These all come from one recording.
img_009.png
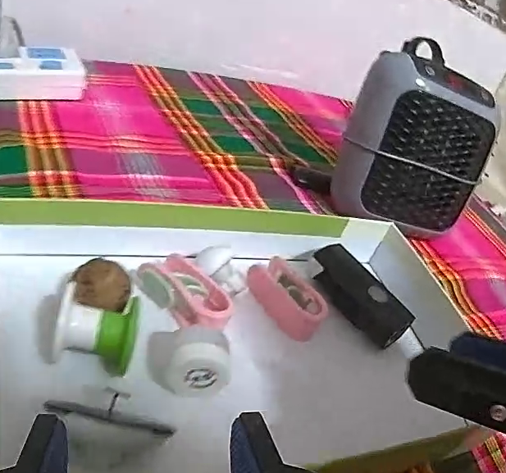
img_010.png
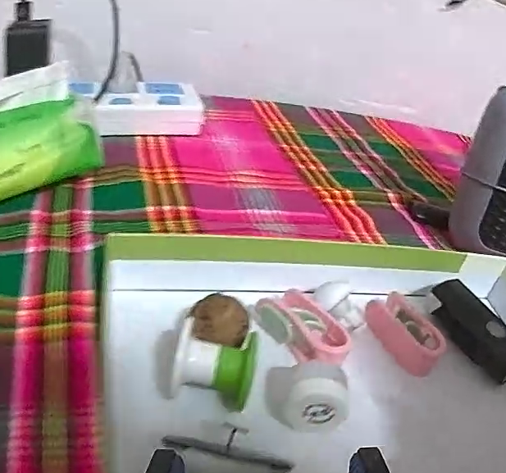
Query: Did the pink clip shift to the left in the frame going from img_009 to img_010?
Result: no
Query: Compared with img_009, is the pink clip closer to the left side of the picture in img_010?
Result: no
